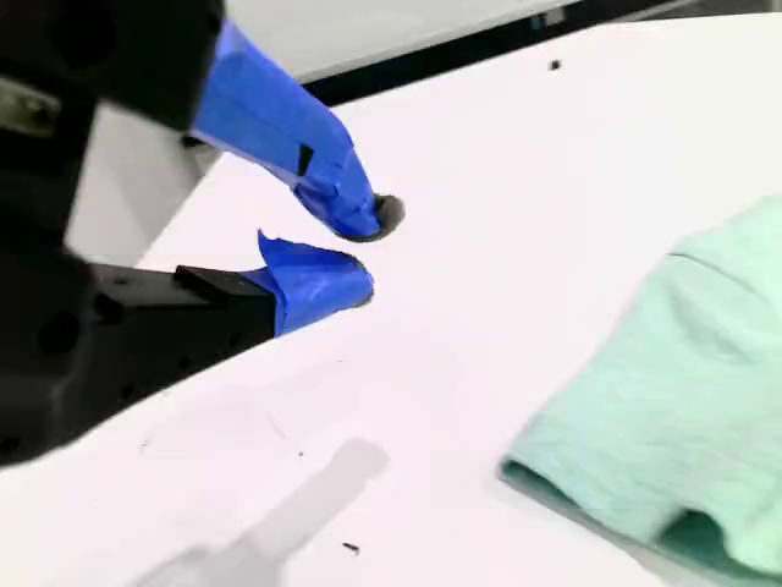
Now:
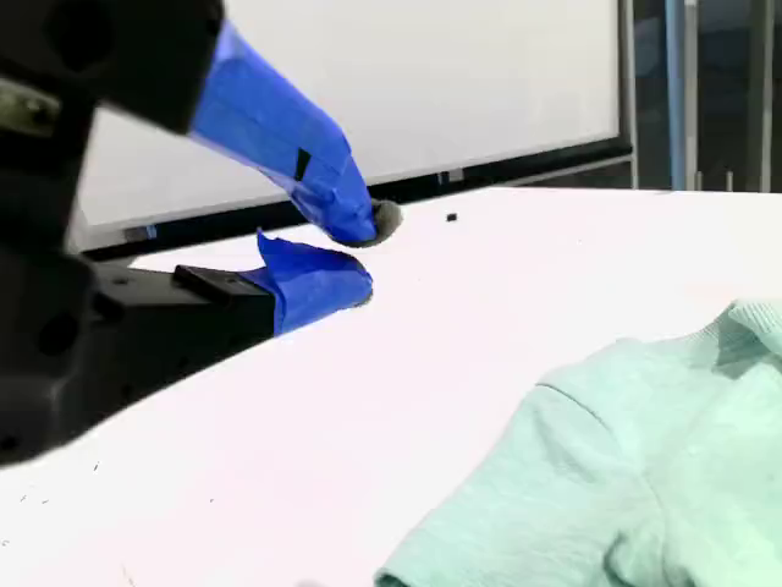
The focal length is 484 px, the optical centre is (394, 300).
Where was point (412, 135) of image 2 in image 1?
out of view
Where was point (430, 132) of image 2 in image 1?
out of view
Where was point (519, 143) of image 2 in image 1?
out of view
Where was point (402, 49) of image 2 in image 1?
out of view
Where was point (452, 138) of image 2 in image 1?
out of view
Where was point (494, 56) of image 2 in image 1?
out of view
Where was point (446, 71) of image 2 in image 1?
out of view
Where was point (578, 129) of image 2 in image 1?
out of view
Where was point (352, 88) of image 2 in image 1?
out of view
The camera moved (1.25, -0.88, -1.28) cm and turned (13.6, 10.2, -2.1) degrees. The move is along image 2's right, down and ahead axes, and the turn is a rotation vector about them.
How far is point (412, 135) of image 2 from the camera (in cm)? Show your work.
In image 1: out of view, so can't triangulate
Depth ≈ 56.6 cm
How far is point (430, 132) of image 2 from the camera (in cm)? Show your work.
In image 1: out of view, so can't triangulate
Depth ≈ 57.3 cm
